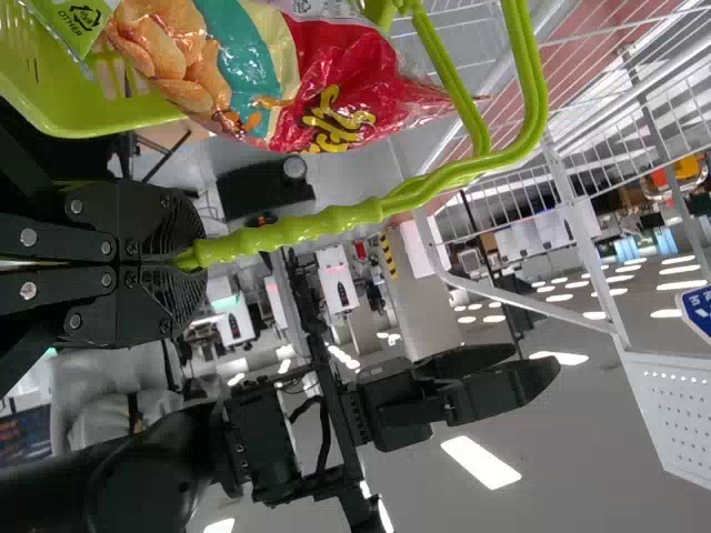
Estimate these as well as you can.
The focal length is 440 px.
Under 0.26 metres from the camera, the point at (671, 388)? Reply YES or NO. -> NO
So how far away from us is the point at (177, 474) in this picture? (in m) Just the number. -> 0.303
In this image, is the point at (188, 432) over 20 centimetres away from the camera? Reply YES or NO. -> YES
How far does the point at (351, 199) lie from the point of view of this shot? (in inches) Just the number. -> 164.9
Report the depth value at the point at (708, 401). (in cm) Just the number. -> 51.3
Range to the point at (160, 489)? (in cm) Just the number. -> 29.6
